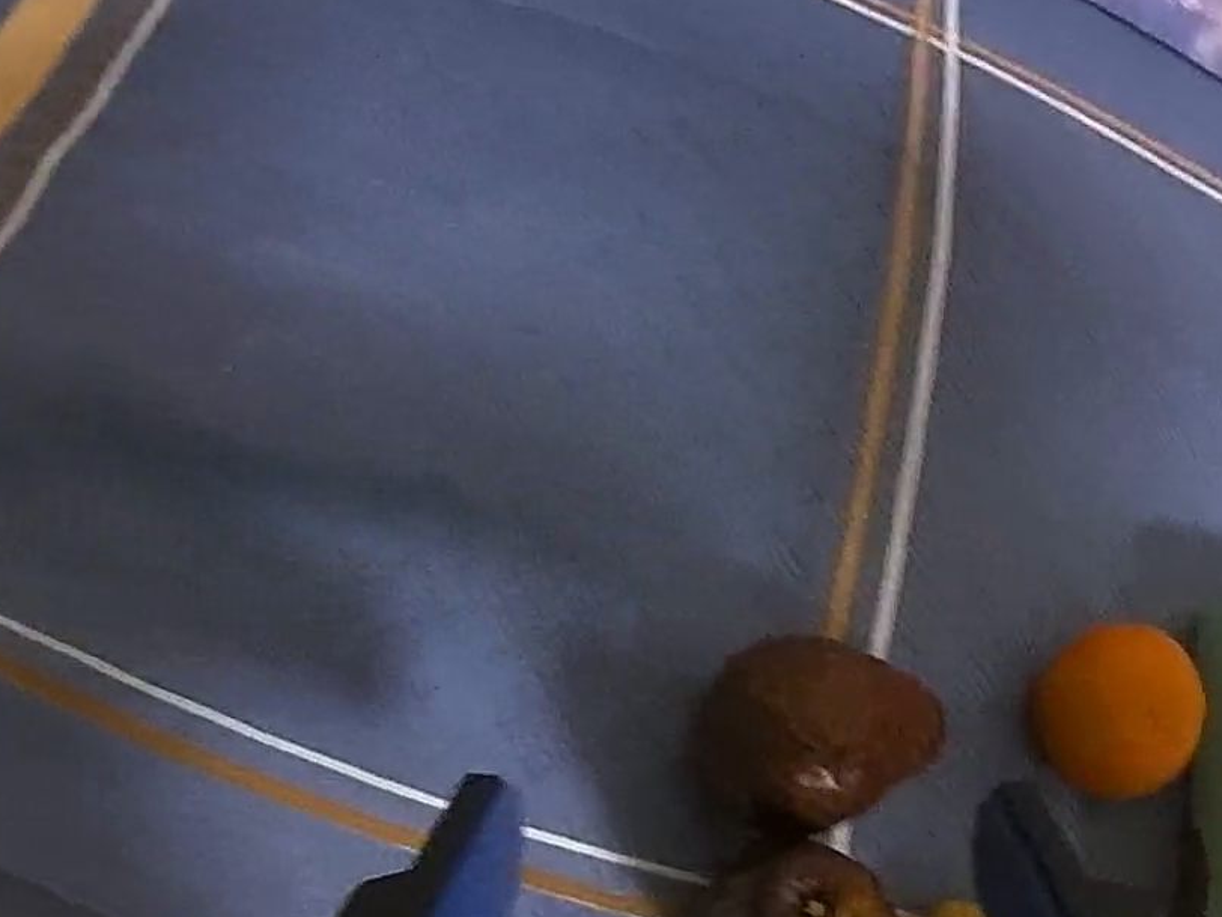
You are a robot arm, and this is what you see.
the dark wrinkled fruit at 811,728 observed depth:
0.143m
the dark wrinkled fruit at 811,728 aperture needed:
0.035m
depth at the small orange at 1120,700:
0.166m
